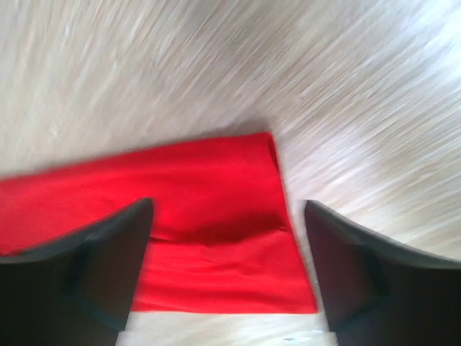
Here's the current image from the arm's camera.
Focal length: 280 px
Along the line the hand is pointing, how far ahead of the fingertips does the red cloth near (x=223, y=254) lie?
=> It's 0.029 m.
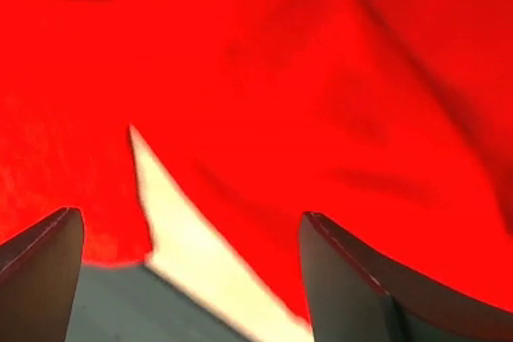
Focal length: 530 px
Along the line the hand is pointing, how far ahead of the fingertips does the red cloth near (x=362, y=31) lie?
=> It's 0.065 m.
